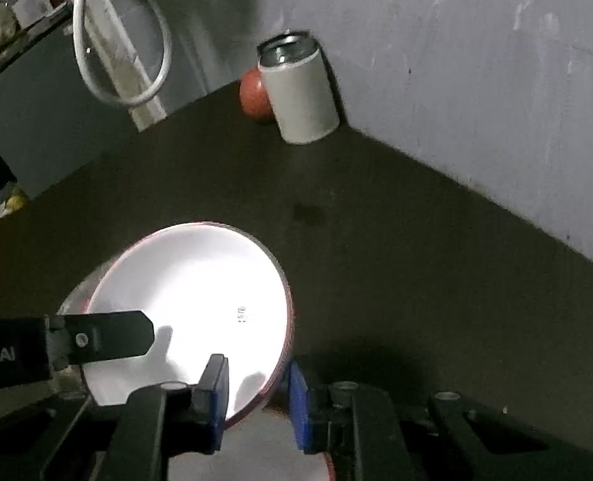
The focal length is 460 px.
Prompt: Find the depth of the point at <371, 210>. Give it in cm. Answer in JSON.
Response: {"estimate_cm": 39}

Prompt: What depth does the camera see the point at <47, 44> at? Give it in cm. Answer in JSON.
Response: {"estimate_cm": 100}

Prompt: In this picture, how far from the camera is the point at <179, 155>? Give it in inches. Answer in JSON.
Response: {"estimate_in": 22}

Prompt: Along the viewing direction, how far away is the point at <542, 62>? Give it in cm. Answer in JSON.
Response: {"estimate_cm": 24}

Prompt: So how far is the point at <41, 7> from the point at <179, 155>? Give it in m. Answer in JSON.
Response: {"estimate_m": 1.71}

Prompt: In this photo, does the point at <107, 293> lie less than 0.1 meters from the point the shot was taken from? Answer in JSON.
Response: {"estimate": false}

